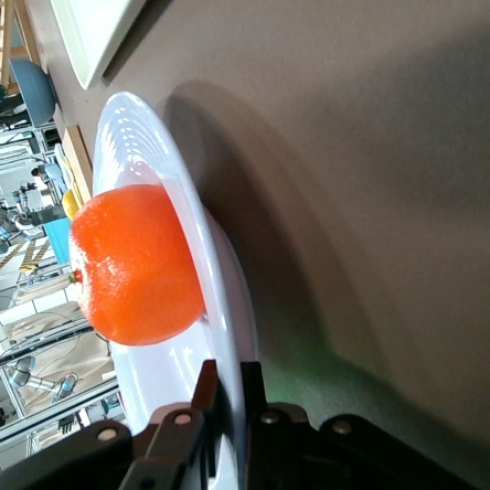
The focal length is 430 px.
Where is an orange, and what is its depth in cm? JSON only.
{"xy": [131, 258], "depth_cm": 16.1}
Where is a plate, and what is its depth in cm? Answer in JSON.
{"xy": [136, 152], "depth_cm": 20.7}
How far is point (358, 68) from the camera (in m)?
0.087
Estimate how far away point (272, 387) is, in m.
0.202
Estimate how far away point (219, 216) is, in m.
0.192
